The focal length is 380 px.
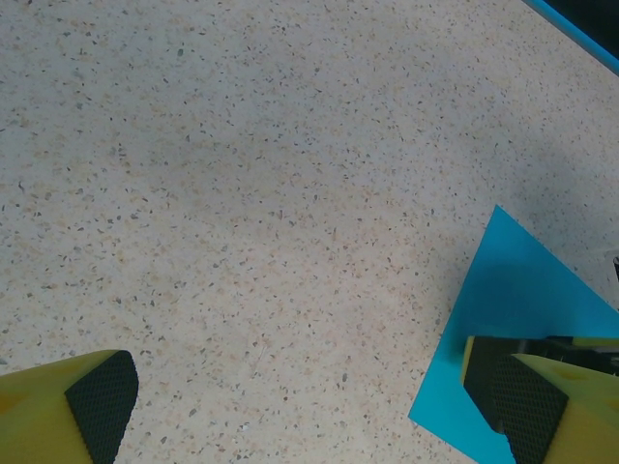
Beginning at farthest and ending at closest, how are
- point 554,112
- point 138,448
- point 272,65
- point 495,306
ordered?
point 554,112 → point 495,306 → point 272,65 → point 138,448

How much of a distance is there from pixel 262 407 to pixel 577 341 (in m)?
0.252

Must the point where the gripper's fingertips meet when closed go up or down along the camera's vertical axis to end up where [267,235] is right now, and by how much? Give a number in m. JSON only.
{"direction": "up", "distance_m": 0.032}

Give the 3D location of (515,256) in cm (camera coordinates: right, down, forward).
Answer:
(17.7, 2.2, 32.1)

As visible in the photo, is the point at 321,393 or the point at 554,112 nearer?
the point at 321,393

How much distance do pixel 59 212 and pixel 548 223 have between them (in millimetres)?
383

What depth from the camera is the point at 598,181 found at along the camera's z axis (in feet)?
1.264

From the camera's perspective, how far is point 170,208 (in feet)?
0.721

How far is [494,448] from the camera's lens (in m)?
0.279

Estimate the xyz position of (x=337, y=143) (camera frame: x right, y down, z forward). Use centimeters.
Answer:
(2.0, -6.3, 27.1)

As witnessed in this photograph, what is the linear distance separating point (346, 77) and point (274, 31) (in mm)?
62

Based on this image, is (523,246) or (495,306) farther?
(523,246)

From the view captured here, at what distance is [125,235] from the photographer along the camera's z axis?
0.208 m

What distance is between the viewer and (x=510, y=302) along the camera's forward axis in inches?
12.23

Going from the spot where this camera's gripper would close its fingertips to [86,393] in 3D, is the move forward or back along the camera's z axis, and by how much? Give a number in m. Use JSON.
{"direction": "back", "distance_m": 0.019}

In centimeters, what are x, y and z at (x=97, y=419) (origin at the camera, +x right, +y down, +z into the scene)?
(-4.4, 3.9, 7.8)

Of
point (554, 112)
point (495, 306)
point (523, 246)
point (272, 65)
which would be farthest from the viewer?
point (554, 112)

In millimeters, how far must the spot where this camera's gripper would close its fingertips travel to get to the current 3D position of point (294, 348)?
146

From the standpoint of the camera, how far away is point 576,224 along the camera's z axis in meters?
0.361

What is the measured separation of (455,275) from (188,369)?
204 millimetres

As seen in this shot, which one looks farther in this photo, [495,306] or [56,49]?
[495,306]

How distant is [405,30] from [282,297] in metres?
0.246

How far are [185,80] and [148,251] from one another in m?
0.110

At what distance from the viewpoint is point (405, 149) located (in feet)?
0.966

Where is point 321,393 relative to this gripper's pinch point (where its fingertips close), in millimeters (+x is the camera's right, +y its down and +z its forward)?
(6, 68, 142)

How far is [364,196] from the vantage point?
0.272 meters

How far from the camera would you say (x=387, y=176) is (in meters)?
0.283
